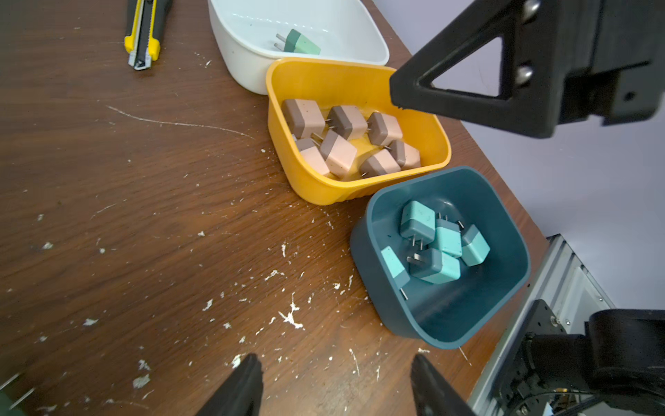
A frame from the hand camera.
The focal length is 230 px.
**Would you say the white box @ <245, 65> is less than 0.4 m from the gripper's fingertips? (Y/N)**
Y.

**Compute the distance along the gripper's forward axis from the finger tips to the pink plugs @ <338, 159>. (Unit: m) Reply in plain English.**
Something like 0.235 m.

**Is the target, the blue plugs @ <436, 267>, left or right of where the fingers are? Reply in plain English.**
Right, judging by the image.

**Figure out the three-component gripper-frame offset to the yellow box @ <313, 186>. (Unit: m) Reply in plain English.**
To get to the yellow box @ <313, 186>: 0.021 m left, 0.011 m up and 0.176 m forward.

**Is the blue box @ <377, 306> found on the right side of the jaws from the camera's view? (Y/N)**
Y.

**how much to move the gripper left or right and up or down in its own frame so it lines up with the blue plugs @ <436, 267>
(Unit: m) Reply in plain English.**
To line the gripper up with the blue plugs @ <436, 267> in its own frame, it should move 0.120 m right and 0.075 m down.

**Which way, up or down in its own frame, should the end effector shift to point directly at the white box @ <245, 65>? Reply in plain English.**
In the gripper frame, the vertical direction toward the white box @ <245, 65> is up.

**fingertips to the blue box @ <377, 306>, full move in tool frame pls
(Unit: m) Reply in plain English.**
Measured from the fingertips in the tool frame, the blue box @ <377, 306> lies 0.049 m right, 0.103 m down and 0.131 m forward.

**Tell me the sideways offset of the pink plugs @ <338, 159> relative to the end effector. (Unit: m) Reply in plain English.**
I'd say 0.008 m right.

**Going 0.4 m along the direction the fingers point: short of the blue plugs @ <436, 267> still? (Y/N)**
N.

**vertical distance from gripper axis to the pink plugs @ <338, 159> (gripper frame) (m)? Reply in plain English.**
Go 0.025 m up.

